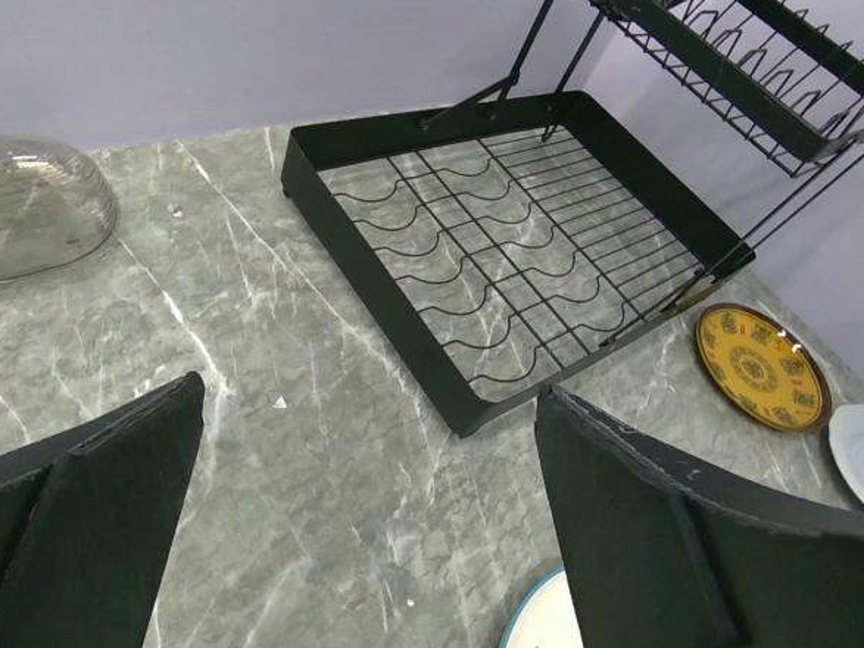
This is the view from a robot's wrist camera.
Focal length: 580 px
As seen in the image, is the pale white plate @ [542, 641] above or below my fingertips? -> below
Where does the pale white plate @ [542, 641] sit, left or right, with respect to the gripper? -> right
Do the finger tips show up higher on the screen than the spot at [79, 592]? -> yes
